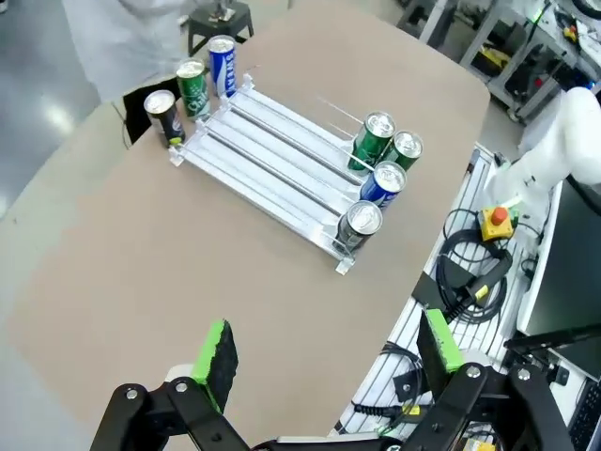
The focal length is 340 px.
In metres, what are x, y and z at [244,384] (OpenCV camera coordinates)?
(-0.087, 0.248, 0.496)

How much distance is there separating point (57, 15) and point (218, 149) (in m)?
2.838

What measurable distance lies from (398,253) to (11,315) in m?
0.752

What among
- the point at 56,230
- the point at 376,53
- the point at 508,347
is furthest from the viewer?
the point at 56,230

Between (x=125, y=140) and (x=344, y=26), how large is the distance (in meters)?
1.313

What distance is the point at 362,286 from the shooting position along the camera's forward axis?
0.575 metres

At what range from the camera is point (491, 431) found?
0.599 m

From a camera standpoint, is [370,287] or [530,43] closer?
[370,287]

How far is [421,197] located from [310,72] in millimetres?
373

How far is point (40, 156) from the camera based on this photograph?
150.1 cm

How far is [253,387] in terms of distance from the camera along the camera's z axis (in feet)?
1.629

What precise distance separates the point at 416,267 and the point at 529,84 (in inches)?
85.10

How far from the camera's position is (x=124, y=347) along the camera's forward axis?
48.7cm

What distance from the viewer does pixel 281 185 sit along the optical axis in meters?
0.610

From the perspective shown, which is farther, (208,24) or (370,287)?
(208,24)

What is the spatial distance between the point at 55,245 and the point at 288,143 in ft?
1.617

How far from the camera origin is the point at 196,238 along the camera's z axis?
0.565 metres

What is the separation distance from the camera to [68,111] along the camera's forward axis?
1.621 m

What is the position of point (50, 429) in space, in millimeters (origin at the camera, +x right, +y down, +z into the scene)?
(-1151, 929, 1055)

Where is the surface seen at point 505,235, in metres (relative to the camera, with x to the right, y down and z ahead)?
(0.515, 0.018, 0.743)

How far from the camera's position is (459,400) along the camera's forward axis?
0.088 m

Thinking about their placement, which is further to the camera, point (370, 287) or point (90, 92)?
point (90, 92)

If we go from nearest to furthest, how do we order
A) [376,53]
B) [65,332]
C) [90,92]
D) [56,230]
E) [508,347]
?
[65,332] < [508,347] < [376,53] < [56,230] < [90,92]
